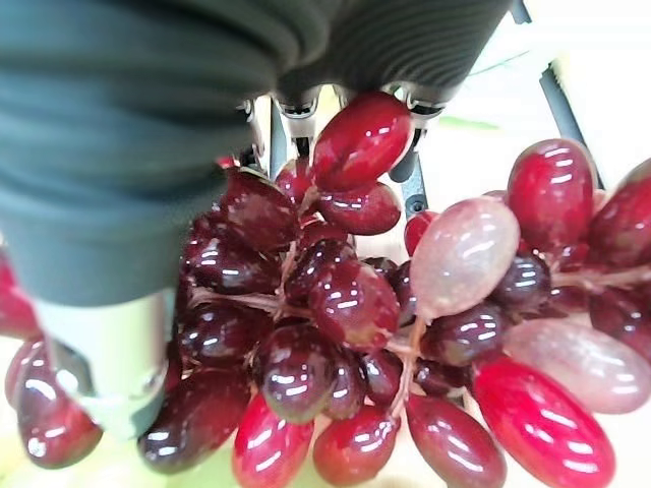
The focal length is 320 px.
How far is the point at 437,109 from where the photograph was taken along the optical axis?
0.309 ft

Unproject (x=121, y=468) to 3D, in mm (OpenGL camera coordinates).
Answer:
(-66, -73, -113)

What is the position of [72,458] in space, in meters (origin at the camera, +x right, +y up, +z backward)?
(-0.061, -0.051, -0.083)

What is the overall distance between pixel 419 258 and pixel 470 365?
0.110ft

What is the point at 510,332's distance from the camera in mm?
89

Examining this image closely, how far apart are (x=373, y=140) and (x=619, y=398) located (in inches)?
3.34

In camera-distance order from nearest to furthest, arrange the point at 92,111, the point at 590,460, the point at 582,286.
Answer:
the point at 92,111
the point at 590,460
the point at 582,286

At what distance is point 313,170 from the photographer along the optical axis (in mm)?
98

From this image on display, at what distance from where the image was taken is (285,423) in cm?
8.7

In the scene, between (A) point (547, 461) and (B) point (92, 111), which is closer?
(B) point (92, 111)

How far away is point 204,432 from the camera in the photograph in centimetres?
8.4

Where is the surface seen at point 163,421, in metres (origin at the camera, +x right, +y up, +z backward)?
(-0.036, -0.040, -0.080)

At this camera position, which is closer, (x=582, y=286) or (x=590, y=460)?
(x=590, y=460)

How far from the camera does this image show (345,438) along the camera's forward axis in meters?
0.096

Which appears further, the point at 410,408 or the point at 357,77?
the point at 410,408

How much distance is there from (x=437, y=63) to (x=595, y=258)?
68mm

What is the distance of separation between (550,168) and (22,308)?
14.9 centimetres

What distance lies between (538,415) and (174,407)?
8.8 centimetres

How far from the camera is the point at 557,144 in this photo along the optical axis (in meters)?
0.087

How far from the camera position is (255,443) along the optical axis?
88 millimetres

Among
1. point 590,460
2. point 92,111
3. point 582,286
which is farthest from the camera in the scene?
point 582,286

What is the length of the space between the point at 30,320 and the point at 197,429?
0.057 metres

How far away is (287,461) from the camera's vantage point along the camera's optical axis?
88mm
